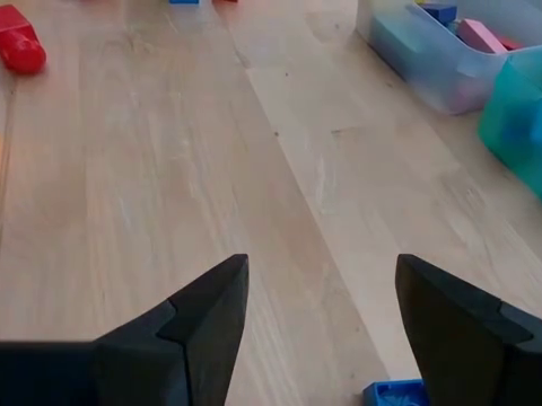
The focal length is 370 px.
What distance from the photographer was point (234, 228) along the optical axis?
23.8 cm

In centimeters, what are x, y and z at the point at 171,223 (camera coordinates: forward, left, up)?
(23.6, 6.3, -1.3)

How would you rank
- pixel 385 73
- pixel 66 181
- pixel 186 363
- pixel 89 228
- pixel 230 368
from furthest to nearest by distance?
pixel 385 73 > pixel 66 181 > pixel 89 228 > pixel 230 368 > pixel 186 363

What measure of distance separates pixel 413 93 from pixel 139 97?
250 mm

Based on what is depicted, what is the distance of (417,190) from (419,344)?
0.667ft

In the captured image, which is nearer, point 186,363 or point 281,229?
point 186,363

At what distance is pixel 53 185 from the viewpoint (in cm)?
24.6

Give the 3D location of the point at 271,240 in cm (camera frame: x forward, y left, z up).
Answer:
(23.5, -0.1, -2.4)

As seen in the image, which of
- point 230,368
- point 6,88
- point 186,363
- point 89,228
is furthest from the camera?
point 6,88

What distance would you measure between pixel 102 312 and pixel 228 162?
0.129 meters

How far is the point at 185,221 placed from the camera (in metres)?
0.238

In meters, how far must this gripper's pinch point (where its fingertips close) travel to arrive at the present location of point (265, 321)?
0.107

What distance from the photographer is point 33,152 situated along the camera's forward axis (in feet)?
0.860

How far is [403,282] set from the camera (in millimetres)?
98

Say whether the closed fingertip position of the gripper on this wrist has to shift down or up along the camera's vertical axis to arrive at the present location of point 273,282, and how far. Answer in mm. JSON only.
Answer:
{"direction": "down", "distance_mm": 28}

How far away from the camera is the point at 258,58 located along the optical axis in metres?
0.359

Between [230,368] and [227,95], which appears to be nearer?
[230,368]

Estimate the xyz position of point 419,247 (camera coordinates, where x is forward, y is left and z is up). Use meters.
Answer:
(0.241, -0.100, -0.030)

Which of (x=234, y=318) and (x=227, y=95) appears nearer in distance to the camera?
(x=234, y=318)

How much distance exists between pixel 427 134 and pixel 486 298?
267mm

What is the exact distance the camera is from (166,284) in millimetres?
211

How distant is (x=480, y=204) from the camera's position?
26.9cm

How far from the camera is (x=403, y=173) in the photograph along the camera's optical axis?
0.924ft

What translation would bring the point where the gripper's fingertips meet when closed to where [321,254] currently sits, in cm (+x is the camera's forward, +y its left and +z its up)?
(12.3, -1.6, -1.4)

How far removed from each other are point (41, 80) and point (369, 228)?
290mm

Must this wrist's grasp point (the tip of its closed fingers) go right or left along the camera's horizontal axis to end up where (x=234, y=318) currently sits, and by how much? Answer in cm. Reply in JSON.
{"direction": "left", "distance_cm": 2.5}

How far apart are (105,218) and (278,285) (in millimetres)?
117
